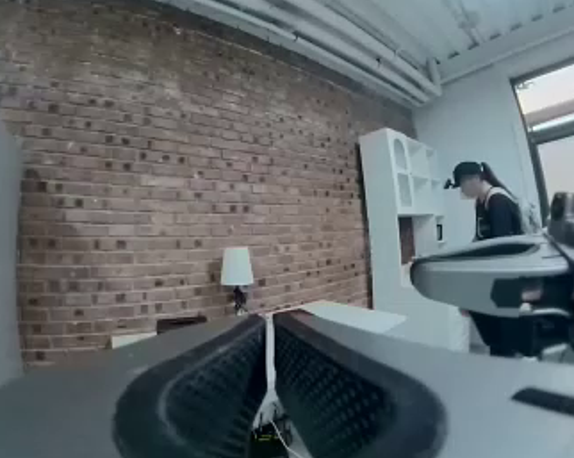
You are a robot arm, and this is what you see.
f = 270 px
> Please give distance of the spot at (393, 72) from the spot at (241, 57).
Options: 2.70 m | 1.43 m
1.43 m
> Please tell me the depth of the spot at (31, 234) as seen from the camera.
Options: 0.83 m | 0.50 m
0.83 m
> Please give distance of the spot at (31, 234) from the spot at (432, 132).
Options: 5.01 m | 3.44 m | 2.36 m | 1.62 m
3.44 m
